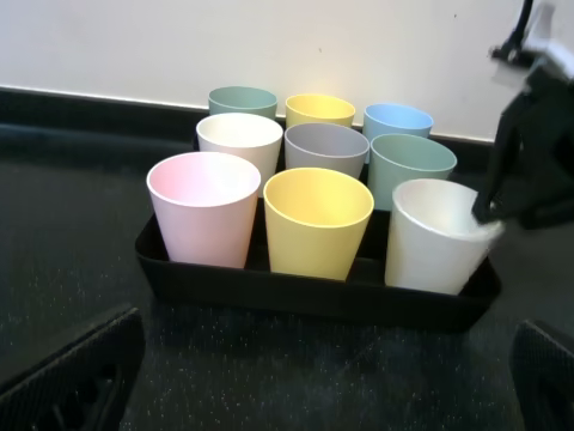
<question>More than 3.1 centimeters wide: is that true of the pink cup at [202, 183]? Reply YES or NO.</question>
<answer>YES</answer>
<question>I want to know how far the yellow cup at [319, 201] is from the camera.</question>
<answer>30.8 centimeters</answer>
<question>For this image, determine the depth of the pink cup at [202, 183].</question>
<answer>29.9 centimeters</answer>
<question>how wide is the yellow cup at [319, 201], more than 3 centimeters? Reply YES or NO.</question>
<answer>YES</answer>
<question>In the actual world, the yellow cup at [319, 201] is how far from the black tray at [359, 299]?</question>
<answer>8.2 centimeters</answer>
